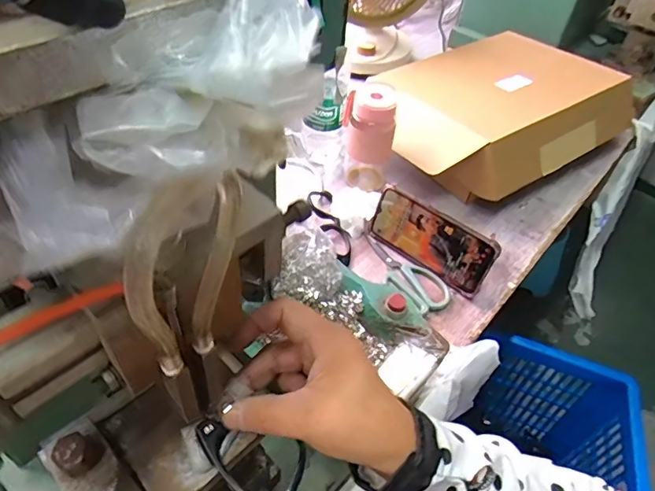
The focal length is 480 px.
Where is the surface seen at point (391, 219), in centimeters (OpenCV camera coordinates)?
(8.6, -3.5, 63.9)

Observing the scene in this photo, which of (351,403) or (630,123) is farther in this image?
(630,123)

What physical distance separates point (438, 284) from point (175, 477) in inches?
16.64

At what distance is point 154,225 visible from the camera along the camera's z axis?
14.0 centimetres

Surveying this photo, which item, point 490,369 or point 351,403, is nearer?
point 351,403

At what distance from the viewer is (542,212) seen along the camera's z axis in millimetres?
728

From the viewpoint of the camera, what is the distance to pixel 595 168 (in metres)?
0.82

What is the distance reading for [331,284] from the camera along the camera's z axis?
0.50 meters

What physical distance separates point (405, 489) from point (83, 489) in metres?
0.17

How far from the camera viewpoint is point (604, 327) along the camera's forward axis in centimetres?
149.4

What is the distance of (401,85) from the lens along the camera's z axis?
1.08m

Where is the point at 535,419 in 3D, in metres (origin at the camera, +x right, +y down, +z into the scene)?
(0.505, 0.423, 1.162)

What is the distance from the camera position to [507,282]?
63.4cm

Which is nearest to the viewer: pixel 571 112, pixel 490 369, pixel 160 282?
pixel 160 282

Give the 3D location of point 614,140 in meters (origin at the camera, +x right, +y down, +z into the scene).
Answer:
(0.517, -0.189, 0.862)

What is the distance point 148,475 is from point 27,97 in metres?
0.23

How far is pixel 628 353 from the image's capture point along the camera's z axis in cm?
147.9

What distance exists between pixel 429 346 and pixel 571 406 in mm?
779

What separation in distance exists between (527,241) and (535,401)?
61.2 cm

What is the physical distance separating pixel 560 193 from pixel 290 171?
43.1 cm

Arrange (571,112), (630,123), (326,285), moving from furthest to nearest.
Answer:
1. (630,123)
2. (571,112)
3. (326,285)

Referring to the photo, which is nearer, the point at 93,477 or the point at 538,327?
the point at 93,477

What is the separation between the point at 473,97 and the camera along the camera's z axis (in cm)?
102.1
